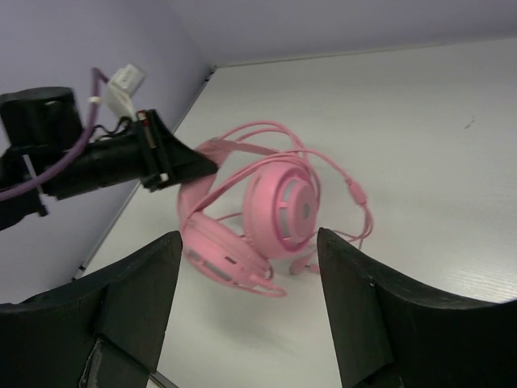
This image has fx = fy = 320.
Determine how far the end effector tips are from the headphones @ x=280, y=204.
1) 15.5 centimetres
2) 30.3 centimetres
1

